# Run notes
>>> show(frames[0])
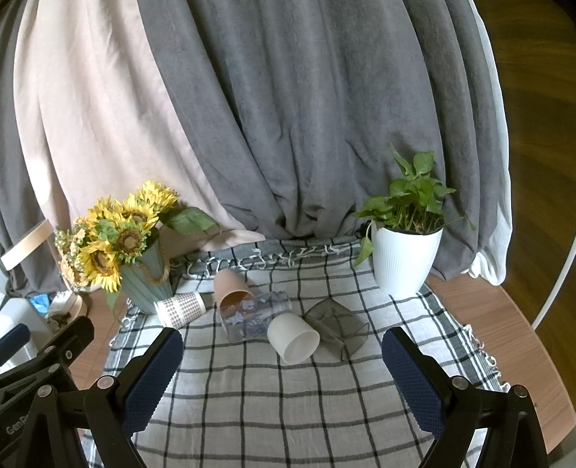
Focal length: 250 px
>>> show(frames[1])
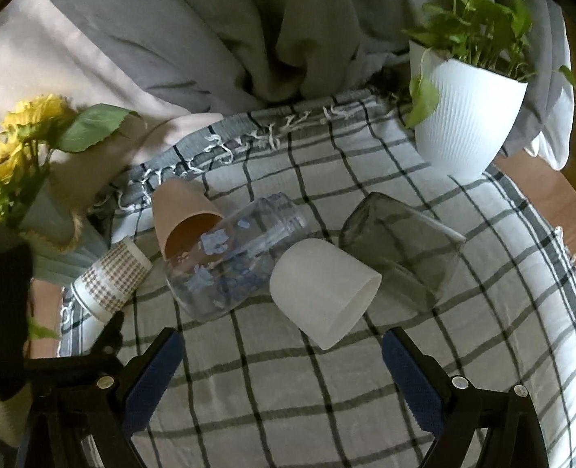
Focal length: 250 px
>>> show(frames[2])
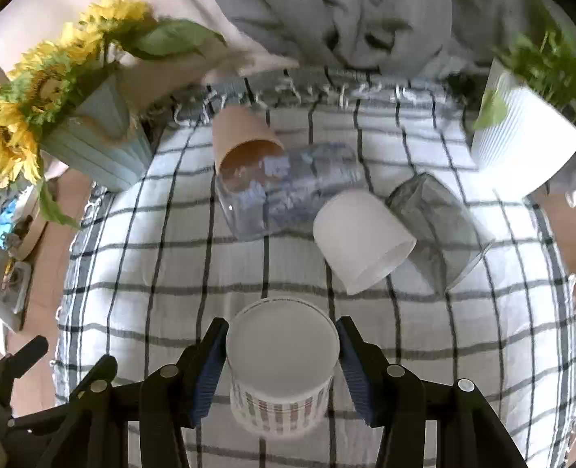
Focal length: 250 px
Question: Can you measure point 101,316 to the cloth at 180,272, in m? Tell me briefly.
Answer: approx 0.124m

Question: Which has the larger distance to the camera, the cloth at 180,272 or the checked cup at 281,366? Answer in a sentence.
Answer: That would be the cloth.

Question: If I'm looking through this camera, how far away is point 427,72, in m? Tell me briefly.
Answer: Around 0.280m.

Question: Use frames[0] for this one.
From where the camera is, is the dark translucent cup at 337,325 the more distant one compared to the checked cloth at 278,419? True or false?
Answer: true

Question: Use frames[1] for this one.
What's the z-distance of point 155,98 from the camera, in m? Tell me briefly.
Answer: Close to 0.323m.

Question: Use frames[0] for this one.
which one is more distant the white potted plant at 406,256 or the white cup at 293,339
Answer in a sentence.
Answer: That's the white potted plant.

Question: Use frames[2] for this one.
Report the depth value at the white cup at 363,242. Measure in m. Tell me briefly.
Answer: About 0.166m from the camera.

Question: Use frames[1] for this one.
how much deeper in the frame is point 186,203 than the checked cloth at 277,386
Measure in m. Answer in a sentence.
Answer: The gap is 0.046m.

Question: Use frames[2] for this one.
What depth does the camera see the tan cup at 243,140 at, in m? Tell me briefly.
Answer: About 0.216m.

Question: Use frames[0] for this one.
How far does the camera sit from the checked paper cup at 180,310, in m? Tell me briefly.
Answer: Looks like 0.435m.

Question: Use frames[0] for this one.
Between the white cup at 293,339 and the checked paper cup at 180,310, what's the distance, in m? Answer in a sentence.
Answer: I'd say 0.237m.

